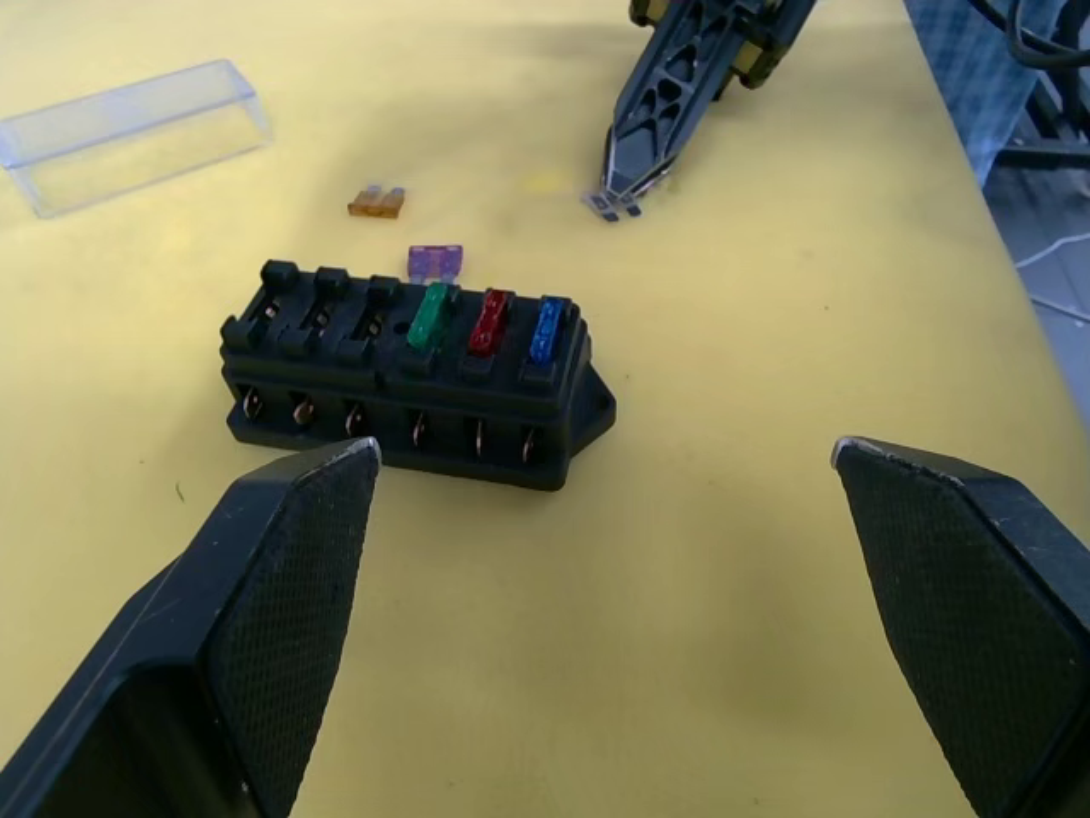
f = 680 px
the fuse box longest dimension	102 millimeters
depth at the fuse box	163 millimeters
the fuse box width estimate	47 millimeters
